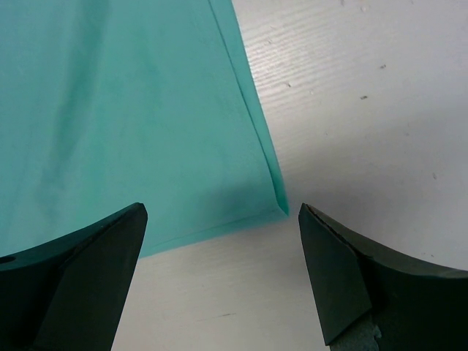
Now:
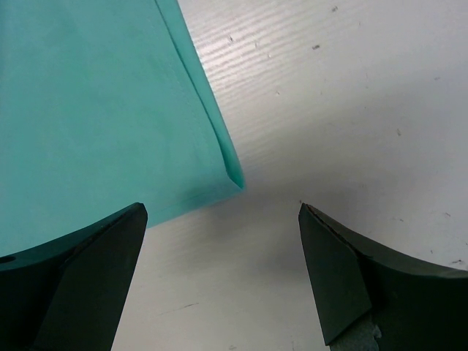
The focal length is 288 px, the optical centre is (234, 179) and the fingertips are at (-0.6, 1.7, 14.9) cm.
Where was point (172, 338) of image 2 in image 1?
[208, 343]
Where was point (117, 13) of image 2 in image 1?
[193, 58]
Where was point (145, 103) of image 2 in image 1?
[209, 135]
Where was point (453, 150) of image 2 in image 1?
out of view
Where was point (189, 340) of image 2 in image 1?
[223, 347]
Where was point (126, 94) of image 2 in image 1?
[193, 126]
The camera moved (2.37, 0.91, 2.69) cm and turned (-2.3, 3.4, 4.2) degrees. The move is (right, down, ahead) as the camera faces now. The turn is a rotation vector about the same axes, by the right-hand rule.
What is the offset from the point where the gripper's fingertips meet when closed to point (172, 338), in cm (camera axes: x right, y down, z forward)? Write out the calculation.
Same point in image 1: (208, 343)
Lens distortion: small
Corrected for the turn = (208, 343) rotated by (2.3, -3.4, -4.2) degrees = (203, 331)
Shift in x = 203 - 172 = 31 px
Pixels from centre = 203 - 234 = -31 px
Depth = (focal length * move right - pixels from centre * move ahead) / shift = (288 * 2.37 - (-31) * 2.69) / 31 = (682.56 - (-83.39)) / 31 = 765.95 / 31 = 24.7 cm
Right of the camera: about -5.3 cm
Down from the camera: about 13.8 cm
From the fingertips = (right, down, depth) - fingertips = (-5.3, 13.8, 24.7) - (-0.6, 1.7, 14.9) = (-4.7, 12.1, 9.8) cm
Between the fingers? no
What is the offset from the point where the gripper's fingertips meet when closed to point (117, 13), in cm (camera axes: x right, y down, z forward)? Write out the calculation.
Same point in image 1: (193, 58)
Lens distortion: small
Corrected for the turn = (193, 58) rotated by (2.3, -3.4, -4.2) degrees = (165, 47)
Shift in x = 165 - 117 = 48 px
Pixels from centre = 165 - 234 = -69 px
Depth = (focal length * move right - pixels from centre * move ahead) / shift = (288 * 2.37 - (-69) * 2.69) / 48 = (682.56 - (-185.61)) / 48 = 868.17 / 48 = 18.1 cm
Right of the camera: about -7.5 cm
Down from the camera: about -10.6 cm
From the fingertips = (right, down, depth) - fingertips = (-7.5, -10.6, 18.1) - (-0.6, 1.7, 14.9) = (-6.9, -12.3, 3.2) cm
Between the fingers? no
